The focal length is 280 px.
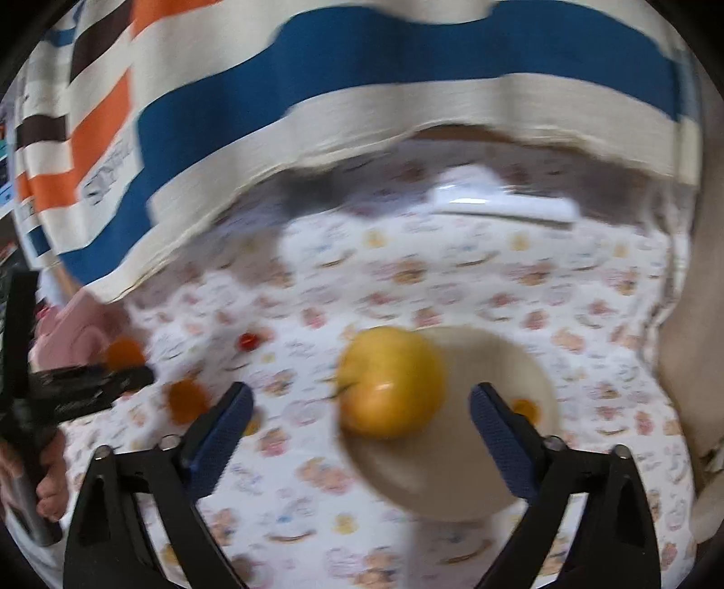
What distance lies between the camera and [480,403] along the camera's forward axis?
0.314 ft

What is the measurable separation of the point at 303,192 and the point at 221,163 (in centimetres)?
9.9

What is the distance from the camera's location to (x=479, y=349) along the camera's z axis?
10.36 inches

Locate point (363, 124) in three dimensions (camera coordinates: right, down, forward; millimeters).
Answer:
(1, -114, 149)

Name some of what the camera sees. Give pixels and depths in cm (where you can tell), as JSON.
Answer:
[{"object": "small orange fruit", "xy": [525, 408]}, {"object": "apple", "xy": [392, 383], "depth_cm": 17.4}, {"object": "plate", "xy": [453, 476], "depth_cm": 17.7}]

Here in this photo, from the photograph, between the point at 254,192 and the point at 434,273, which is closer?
the point at 434,273

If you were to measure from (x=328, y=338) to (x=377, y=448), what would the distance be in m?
0.156

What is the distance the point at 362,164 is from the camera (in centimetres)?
32.2

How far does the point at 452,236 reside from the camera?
0.228 meters

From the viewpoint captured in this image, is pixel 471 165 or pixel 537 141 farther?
pixel 471 165

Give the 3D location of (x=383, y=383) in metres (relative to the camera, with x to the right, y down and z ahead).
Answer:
(0.014, 0.051, 0.175)

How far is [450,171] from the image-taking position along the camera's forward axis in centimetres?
29.3

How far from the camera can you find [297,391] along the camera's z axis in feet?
0.896

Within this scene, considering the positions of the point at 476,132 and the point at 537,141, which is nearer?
the point at 537,141

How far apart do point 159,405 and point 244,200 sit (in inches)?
12.16

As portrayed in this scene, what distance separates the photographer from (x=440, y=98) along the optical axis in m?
0.197

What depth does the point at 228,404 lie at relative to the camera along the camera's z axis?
87 millimetres

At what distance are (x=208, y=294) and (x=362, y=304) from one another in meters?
0.205
